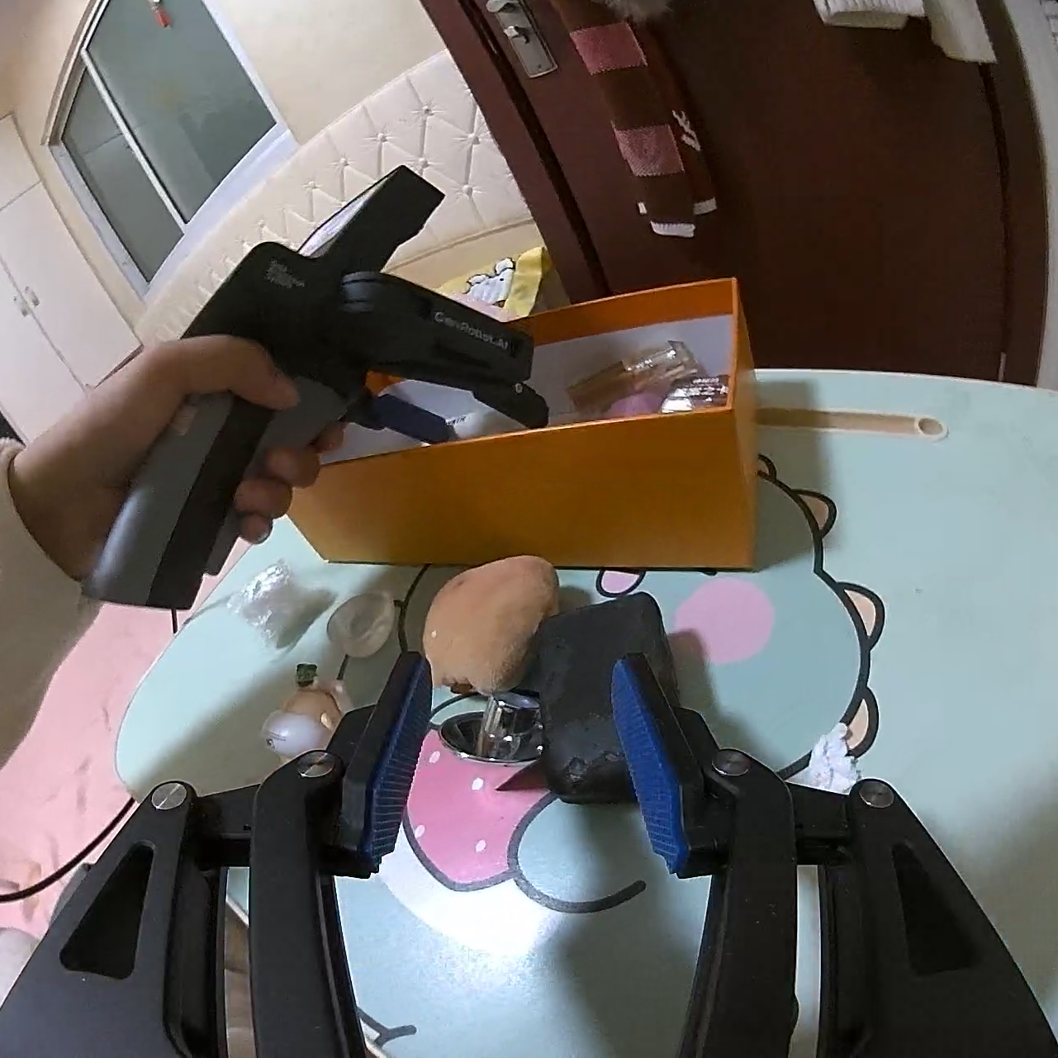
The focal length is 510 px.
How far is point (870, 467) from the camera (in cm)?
17.9
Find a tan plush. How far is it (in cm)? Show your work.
Position in the image: (486, 616)
Edge pixels: (451, 688), (521, 556)
Span in the image = sqrt((521 - 451)^2 + (688 - 556)^2) = 149 px
Physical span ≈ 5.1 cm
Distance from the camera = focal length * physical span / span in the image = 510 * 5.1 / 149 = 17.5 cm
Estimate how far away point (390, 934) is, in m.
0.12
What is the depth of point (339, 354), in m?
0.17
